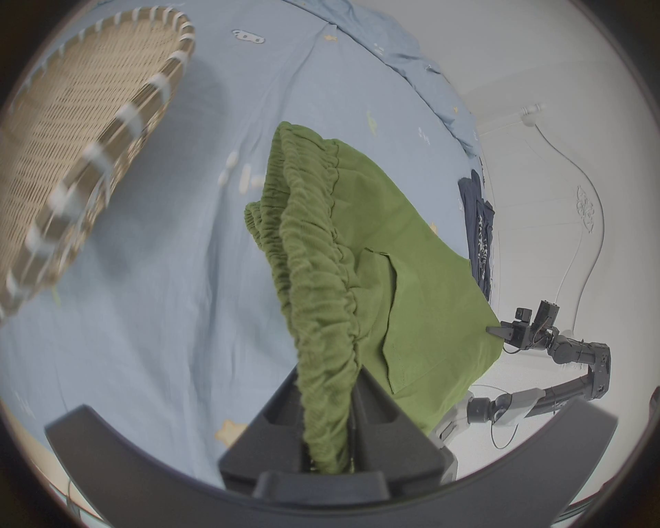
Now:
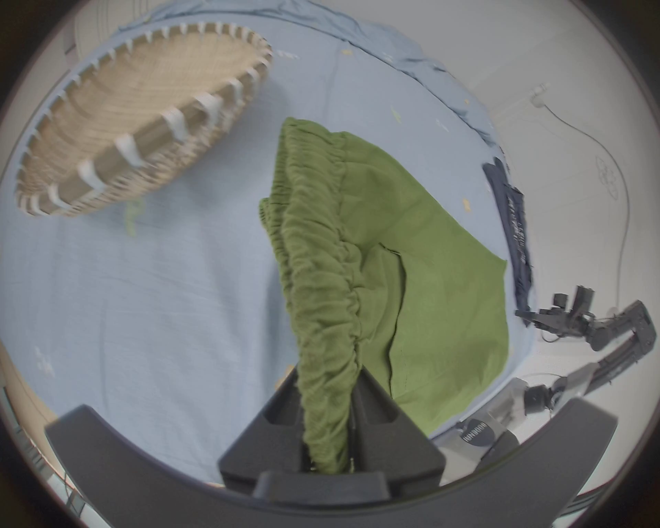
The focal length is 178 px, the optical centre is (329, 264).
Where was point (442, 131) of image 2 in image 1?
[422, 140]
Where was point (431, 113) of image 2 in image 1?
[414, 119]
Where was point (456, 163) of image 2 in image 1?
[430, 181]
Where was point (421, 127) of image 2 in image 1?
[398, 136]
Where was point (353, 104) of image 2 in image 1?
[317, 105]
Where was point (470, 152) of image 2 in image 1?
[449, 165]
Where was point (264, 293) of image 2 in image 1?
[190, 365]
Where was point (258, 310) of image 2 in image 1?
[187, 380]
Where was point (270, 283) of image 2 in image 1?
[195, 355]
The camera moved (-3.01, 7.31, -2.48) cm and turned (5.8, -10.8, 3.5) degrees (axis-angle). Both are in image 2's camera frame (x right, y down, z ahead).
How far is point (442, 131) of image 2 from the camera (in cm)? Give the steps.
Same point in image 1: (422, 140)
Lens distortion: too large to triangulate
Depth ≈ 34.1 cm
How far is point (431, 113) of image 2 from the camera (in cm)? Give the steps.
Same point in image 1: (414, 119)
Lens distortion: too large to triangulate
Depth ≈ 34.3 cm
